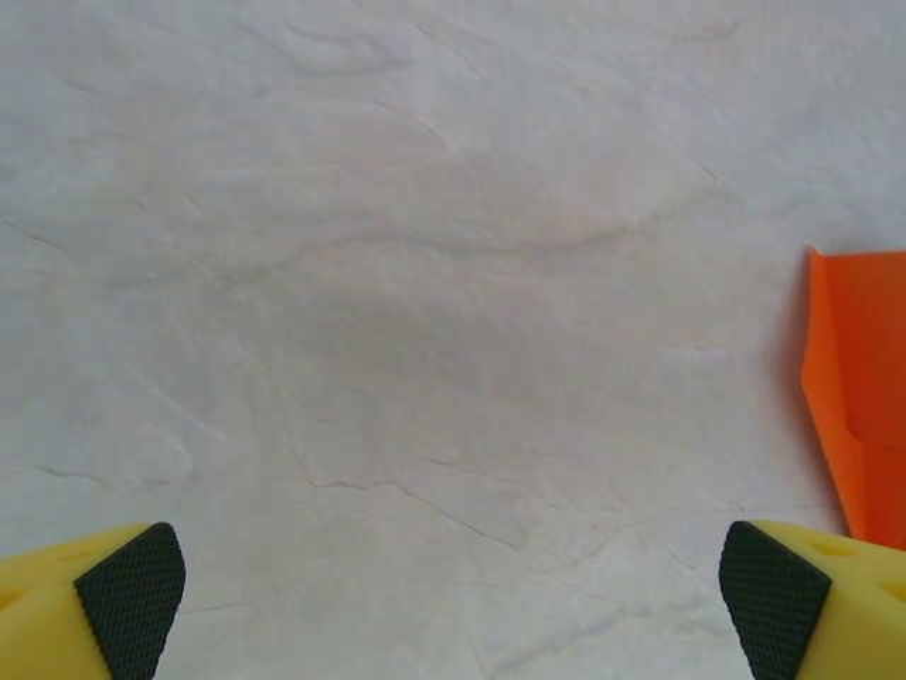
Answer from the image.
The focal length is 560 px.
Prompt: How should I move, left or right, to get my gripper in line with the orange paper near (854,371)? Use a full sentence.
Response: Measured against the claw, the orange paper near (854,371) lies right.

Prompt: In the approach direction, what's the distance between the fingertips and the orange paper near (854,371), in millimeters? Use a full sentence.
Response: The gripper's remaining advance to be level with the orange paper near (854,371) is 184mm.

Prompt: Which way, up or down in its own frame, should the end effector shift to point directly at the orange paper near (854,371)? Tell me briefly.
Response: Go down.

